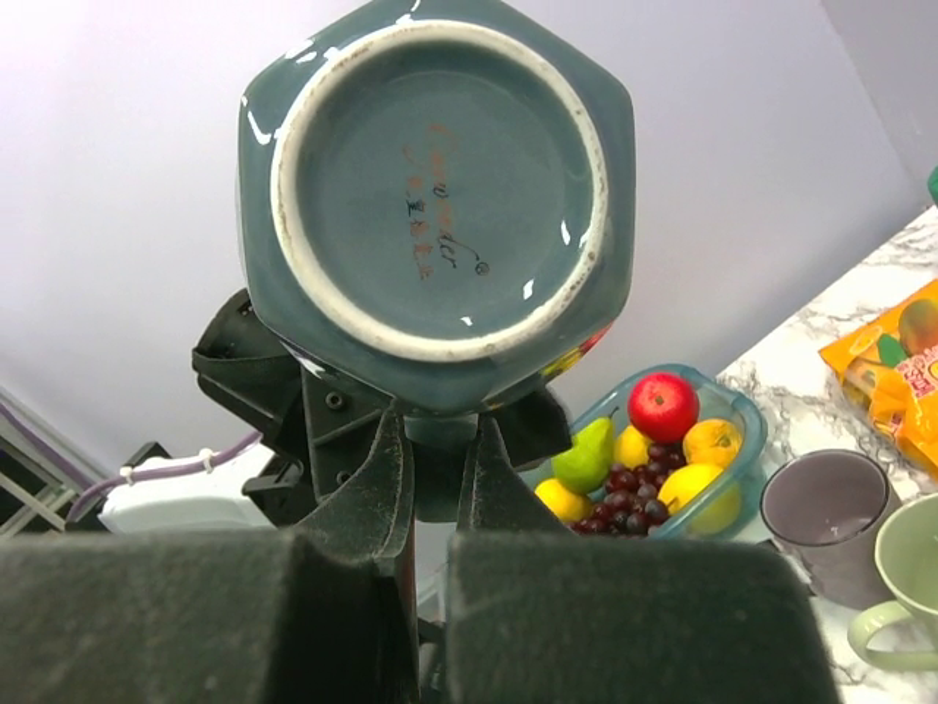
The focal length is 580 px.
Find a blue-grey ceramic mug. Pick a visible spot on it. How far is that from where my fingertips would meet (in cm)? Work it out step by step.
Where the fingertips would meet: at (449, 431), depth ≈ 14.9 cm
Blue-grey ceramic mug: at (437, 153), depth ≈ 9.4 cm
Forward = object depth − fingertip depth = 9.4 − 14.9 = -5.5 cm
Right of the fingertips ≈ 0.0 cm
Down from the fingertips ≈ -5.3 cm
Total distance = √(forward² + right² + down²) = √((-5.5)² + 0.0² + (-5.3)²) = 7.6 cm
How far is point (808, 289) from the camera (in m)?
0.770
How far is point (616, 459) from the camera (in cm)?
67.4
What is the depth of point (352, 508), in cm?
8.8
